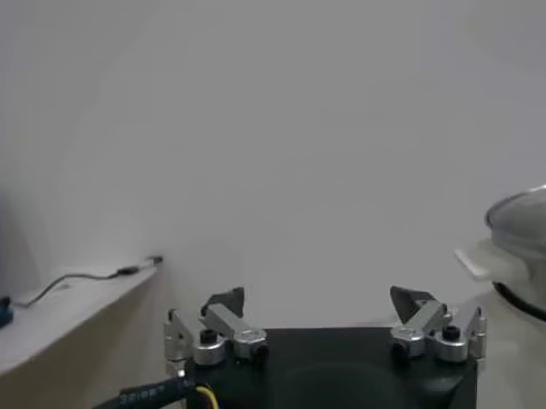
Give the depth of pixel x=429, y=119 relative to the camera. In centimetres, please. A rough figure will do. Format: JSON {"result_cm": 62}
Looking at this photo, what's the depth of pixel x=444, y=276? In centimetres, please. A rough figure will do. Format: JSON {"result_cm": 65}
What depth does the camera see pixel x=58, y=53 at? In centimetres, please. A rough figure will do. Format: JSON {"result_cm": 70}
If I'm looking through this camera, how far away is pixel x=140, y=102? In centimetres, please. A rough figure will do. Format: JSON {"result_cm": 69}
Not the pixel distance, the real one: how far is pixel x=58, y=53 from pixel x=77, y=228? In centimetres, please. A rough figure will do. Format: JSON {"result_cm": 33}
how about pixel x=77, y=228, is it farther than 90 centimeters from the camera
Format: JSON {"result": false}
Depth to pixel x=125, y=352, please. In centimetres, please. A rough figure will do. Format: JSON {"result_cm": 76}
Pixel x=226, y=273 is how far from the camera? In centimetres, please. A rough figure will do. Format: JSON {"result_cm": 71}
